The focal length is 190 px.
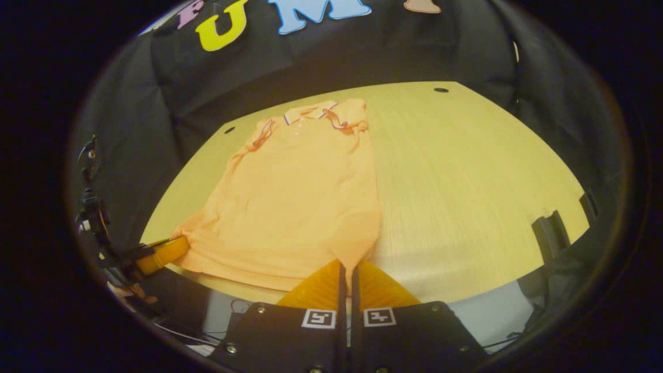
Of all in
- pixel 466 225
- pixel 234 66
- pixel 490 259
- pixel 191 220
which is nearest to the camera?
pixel 490 259

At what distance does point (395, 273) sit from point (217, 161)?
55.9 centimetres

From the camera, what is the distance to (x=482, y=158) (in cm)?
23.7

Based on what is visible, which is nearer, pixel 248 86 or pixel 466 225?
pixel 466 225

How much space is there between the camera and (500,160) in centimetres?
22.0

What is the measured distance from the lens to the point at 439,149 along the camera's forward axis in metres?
0.282

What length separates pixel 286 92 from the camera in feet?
2.203

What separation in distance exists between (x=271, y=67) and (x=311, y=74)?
175 mm

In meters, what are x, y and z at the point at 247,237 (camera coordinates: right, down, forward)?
(-0.129, 0.088, 0.250)

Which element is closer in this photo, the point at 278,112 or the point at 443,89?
the point at 443,89

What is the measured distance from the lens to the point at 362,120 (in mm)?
371

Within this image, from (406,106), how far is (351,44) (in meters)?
0.364

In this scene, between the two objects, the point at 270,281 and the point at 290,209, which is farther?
the point at 290,209

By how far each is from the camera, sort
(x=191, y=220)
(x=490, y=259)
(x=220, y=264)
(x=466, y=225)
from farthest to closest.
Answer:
(x=191, y=220)
(x=220, y=264)
(x=466, y=225)
(x=490, y=259)

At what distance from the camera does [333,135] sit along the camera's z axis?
394 millimetres

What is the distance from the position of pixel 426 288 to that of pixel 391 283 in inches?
3.57

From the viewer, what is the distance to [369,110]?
45.6 centimetres

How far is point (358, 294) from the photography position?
0.296 ft

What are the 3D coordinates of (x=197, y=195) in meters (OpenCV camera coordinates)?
(-0.348, 0.028, 0.384)

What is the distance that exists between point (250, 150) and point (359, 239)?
0.384m

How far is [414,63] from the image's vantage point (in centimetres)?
50.0

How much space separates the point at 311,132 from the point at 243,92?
53.2 cm

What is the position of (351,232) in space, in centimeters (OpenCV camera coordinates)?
(2.3, 6.4, 21.7)
